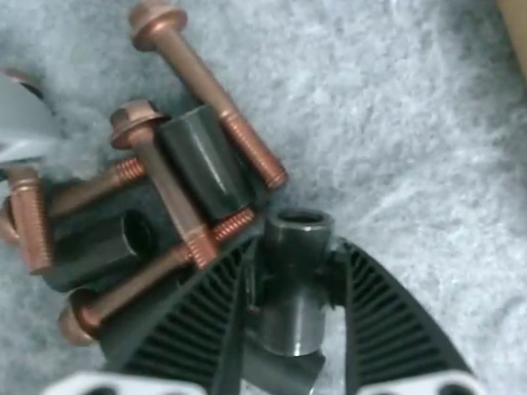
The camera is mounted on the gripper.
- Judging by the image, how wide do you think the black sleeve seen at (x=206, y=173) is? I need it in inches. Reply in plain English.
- Side to side, the width of the black sleeve seen at (x=206, y=173) is about 0.6 inches.
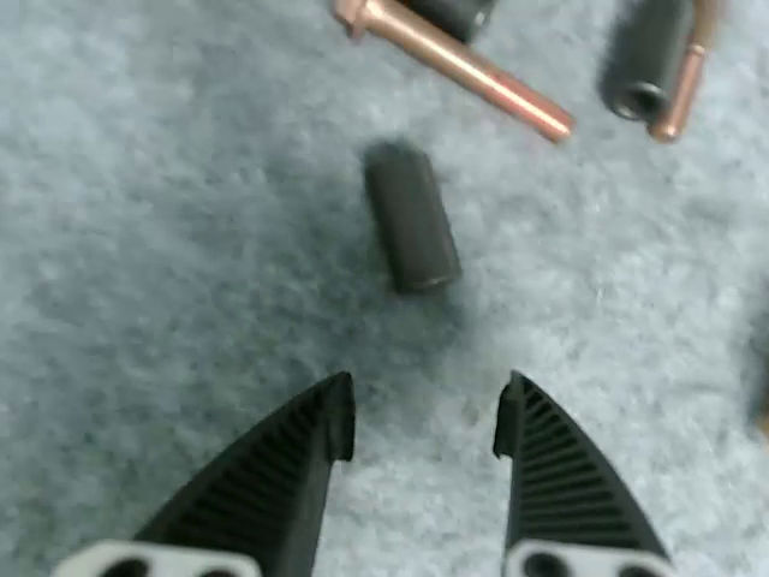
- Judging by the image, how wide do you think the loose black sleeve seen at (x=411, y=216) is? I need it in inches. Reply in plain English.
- Side to side, the width of the loose black sleeve seen at (x=411, y=216) is about 0.7 inches.
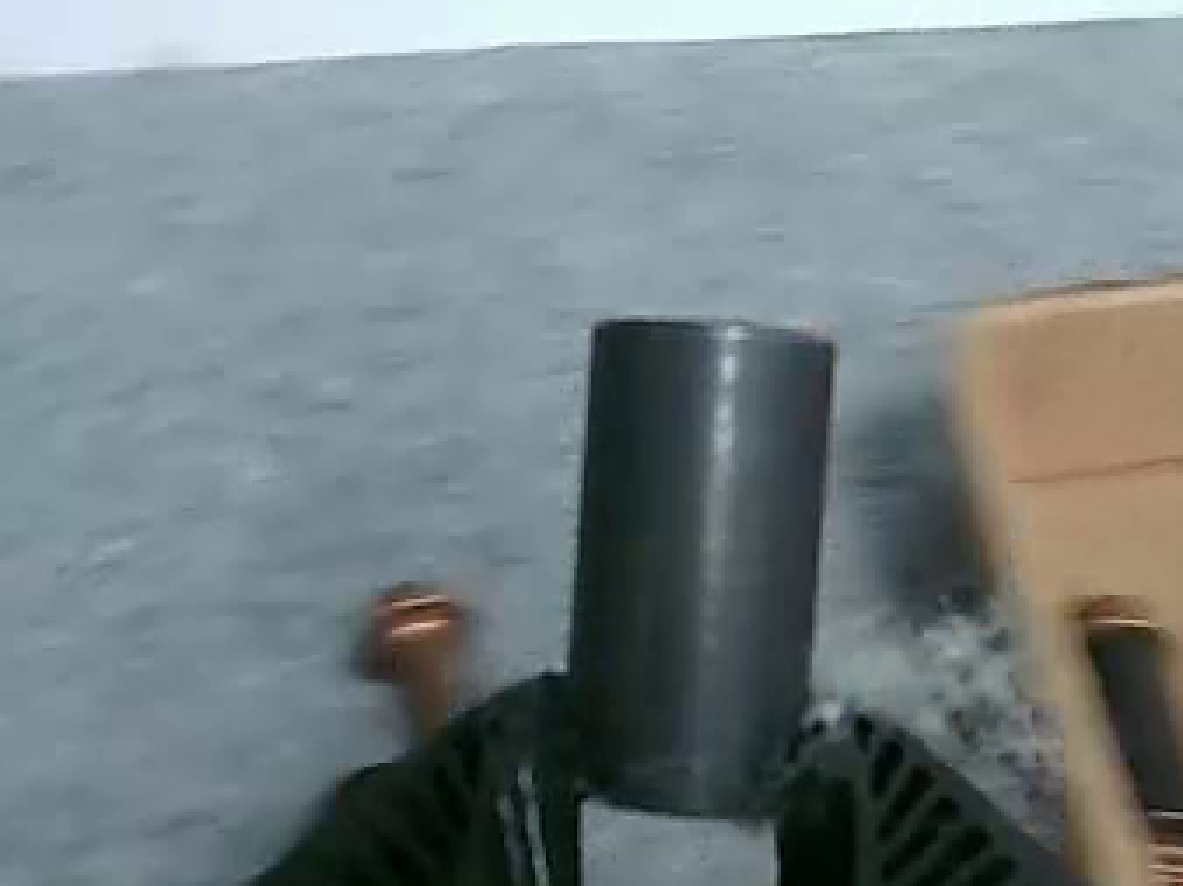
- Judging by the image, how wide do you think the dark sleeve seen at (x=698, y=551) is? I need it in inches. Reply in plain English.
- Side to side, the width of the dark sleeve seen at (x=698, y=551) is about 0.7 inches.
